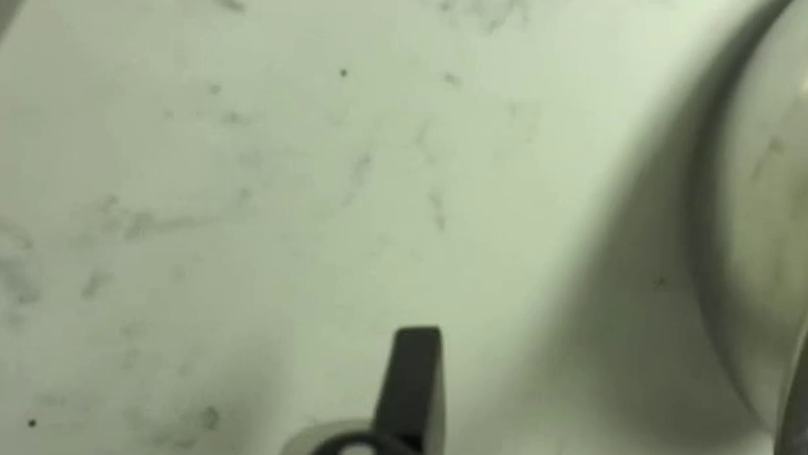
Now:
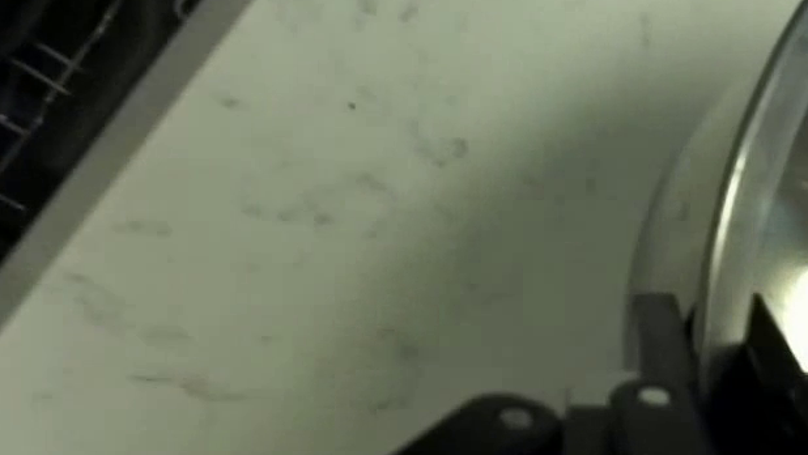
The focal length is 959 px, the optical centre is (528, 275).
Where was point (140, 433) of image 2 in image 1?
out of view
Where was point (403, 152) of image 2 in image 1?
[111, 447]
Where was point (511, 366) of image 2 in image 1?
out of view
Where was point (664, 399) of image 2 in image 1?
on the gripper
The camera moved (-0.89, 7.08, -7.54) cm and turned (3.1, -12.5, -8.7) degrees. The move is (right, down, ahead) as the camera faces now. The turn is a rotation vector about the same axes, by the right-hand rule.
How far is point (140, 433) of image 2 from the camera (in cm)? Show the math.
In image 1: out of view, so can't triangulate
Depth by eye ≈ 29.0 cm
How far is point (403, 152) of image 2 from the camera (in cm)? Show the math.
In image 1: (111, 447)
Lens distortion: small
With the camera's turn undone = (111, 447) rotated by (-3.1, 12.5, 8.7) degrees = (315, 441)
Disparity in y = 441 - 152 = 289 px
Pixels from centre = 441 - 275 = 166 px
Depth = (focal length × move down - pixels from centre × move ahead) / disparity = (959 × 7.08 - 166 × (-7.54)) / 289 = (6789.72 - (-1251.64)) / 289 = 8041.36 / 289 = 27.8 cm
